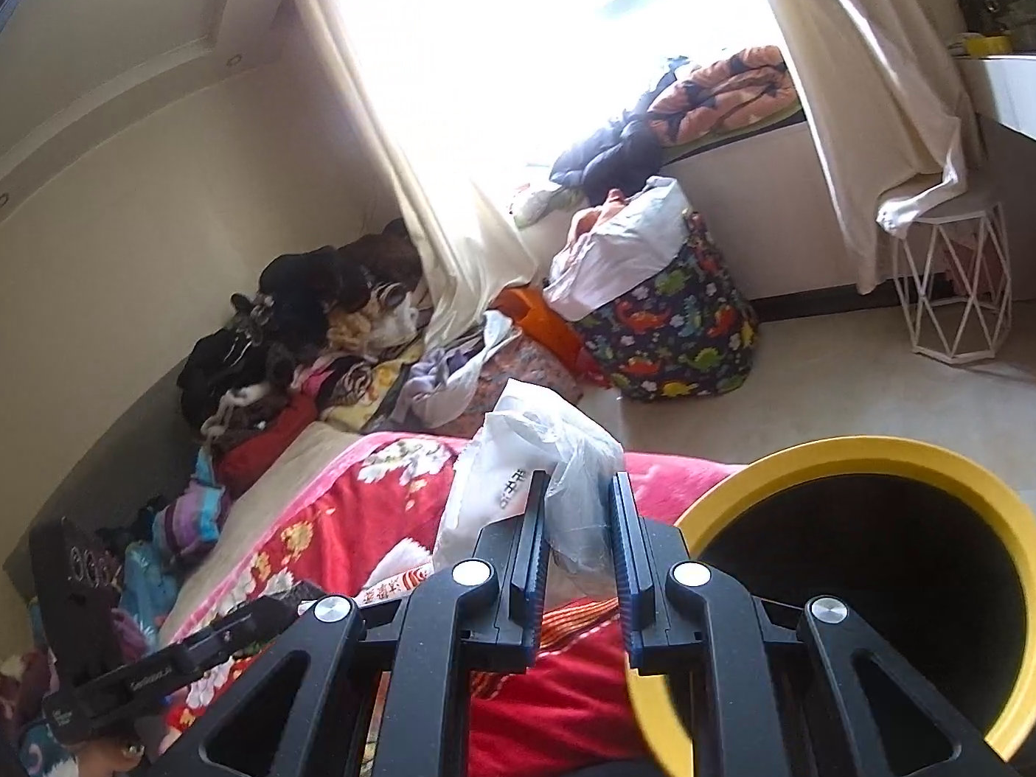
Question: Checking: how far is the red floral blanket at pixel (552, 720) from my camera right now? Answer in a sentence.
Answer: Looking through the camera, the red floral blanket at pixel (552, 720) is about 243mm away.

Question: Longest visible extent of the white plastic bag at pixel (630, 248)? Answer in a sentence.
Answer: The maximum extent of the white plastic bag at pixel (630, 248) is roughly 493mm.

